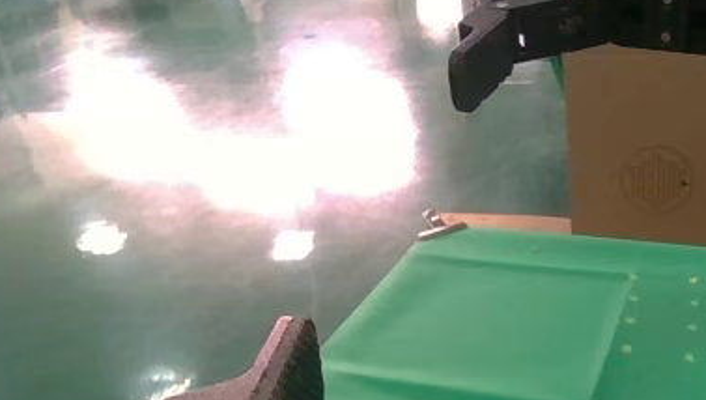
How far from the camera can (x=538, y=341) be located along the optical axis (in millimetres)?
944

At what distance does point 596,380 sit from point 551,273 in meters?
0.233

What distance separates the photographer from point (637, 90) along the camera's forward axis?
181.6cm

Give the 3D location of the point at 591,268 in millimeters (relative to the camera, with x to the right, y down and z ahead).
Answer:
(324, 91, 1076)

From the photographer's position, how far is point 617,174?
192.6cm

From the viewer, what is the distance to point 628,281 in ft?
3.400

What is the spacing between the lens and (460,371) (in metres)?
0.917

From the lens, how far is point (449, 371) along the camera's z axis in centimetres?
91.9

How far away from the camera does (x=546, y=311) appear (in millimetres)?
1000

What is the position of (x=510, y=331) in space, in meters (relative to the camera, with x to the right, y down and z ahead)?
(0.192, 0.160, 0.971)

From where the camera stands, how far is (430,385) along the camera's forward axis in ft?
2.945

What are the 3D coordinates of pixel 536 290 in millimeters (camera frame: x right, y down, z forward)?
(241, 118, 1042)

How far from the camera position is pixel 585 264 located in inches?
42.74
